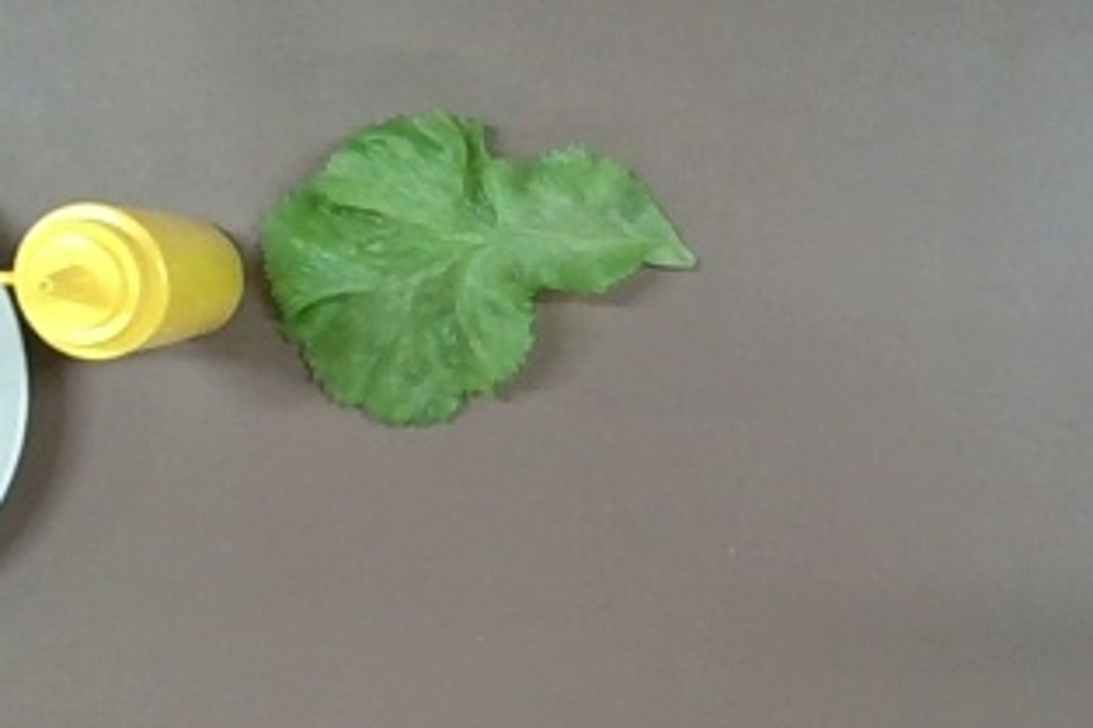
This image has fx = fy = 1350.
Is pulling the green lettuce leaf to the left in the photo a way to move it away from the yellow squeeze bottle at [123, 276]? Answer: no
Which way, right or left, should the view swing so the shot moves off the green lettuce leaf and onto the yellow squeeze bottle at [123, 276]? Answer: left
